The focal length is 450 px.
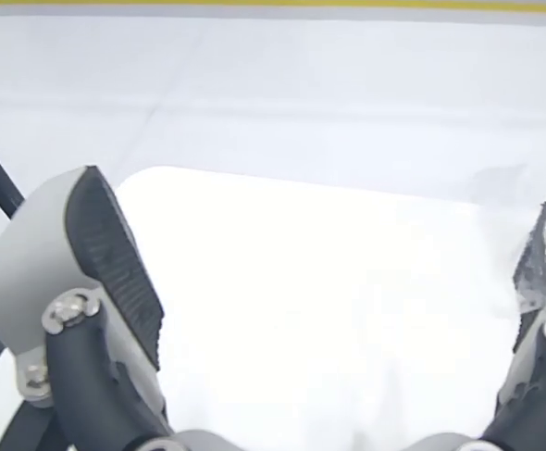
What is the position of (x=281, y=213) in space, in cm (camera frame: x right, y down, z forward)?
(0.7, -0.9, 34.8)

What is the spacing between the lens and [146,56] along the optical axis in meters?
1.700

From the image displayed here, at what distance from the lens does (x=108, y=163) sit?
52.03 inches

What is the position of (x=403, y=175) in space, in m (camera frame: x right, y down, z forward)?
(0.369, -0.139, 1.214)

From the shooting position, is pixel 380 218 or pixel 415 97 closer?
pixel 380 218

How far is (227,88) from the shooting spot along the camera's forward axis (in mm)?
1534

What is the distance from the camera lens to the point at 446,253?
309mm

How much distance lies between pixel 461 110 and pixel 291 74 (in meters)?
0.607

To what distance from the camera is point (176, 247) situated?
33.7 centimetres

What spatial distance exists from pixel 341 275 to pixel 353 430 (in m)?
0.098

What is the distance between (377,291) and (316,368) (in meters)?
0.066

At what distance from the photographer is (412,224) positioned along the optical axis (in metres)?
0.328

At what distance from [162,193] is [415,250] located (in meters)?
0.208

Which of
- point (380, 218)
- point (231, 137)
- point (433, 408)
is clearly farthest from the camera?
point (231, 137)

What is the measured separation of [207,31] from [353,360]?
5.889 ft

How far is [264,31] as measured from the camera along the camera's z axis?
1.773 meters

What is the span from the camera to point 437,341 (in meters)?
0.270

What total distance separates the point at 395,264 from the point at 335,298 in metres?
0.050

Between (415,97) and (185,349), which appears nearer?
(185,349)

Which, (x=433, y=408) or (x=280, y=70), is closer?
(x=433, y=408)

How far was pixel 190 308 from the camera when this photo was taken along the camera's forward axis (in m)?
0.305

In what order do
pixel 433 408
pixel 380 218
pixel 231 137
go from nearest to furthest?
pixel 433 408 < pixel 380 218 < pixel 231 137

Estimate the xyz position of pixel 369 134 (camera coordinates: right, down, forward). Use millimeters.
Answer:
(300, -279, 1333)
